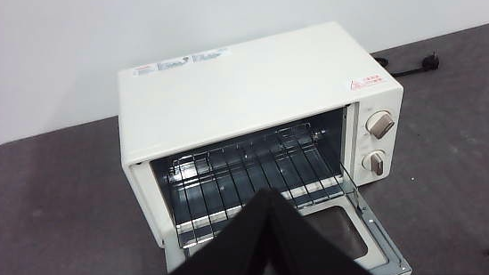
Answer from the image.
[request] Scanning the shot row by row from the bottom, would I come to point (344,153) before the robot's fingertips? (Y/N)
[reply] N
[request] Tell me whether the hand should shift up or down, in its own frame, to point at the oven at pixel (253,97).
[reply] down
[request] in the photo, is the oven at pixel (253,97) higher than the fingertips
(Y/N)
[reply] Y
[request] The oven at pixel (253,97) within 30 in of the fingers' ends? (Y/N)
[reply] Y
